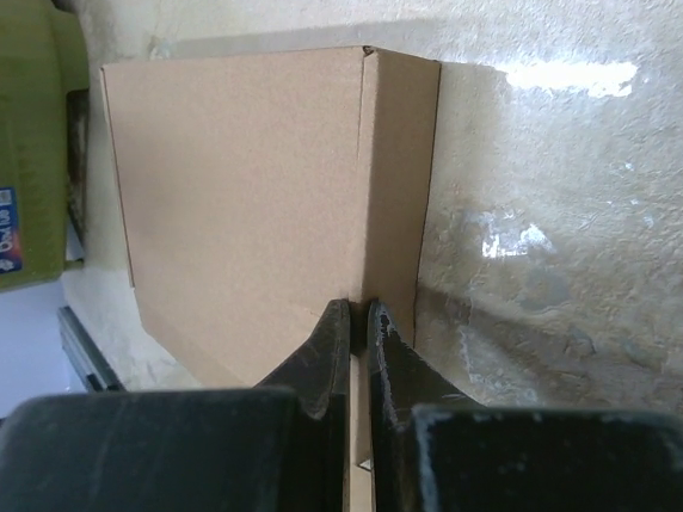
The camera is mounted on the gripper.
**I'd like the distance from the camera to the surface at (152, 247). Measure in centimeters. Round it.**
25 cm.

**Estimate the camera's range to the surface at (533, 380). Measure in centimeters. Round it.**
13 cm.

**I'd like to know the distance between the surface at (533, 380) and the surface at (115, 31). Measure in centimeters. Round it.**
38 cm.

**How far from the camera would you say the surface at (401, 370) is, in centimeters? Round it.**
9 cm.

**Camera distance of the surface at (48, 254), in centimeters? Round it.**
55 cm.

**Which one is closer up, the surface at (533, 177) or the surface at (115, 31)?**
The surface at (533, 177).

